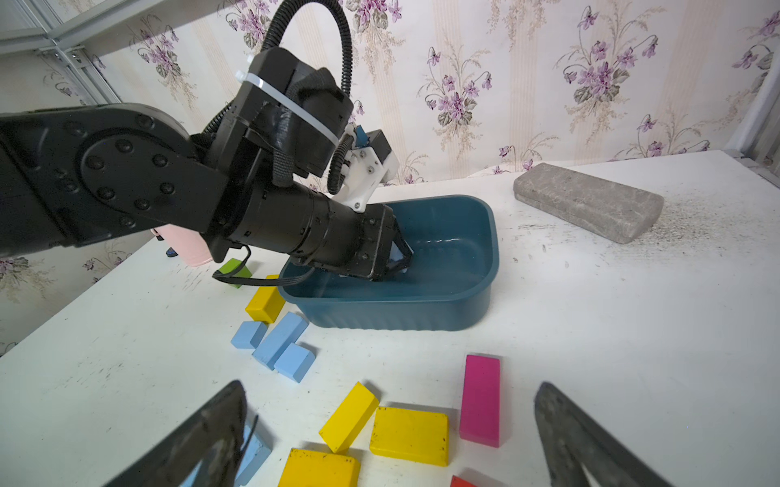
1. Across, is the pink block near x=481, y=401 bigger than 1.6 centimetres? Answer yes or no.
Yes.
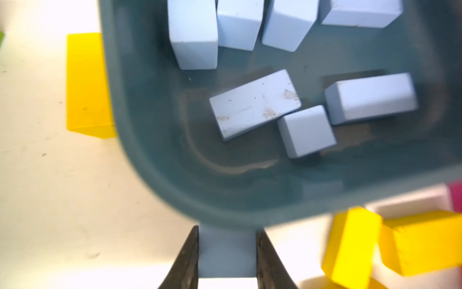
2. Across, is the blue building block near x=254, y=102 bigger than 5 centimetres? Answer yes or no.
No.
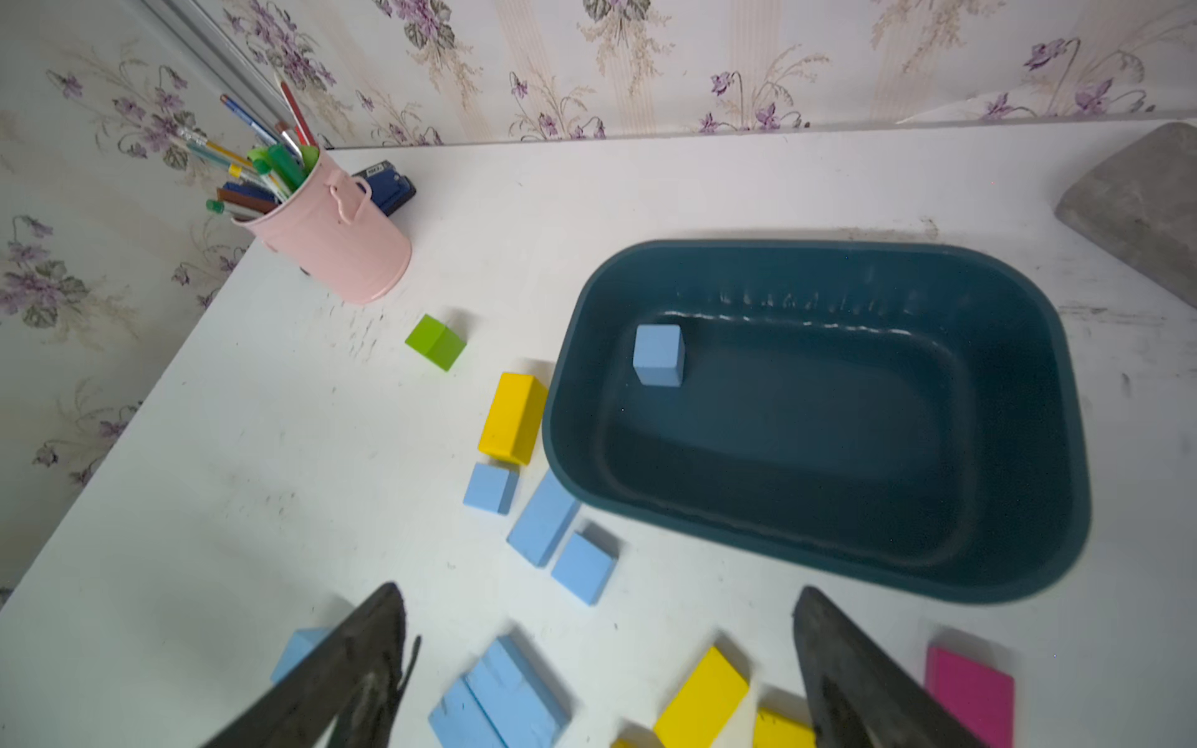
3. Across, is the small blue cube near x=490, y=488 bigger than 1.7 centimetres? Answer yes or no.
Yes.
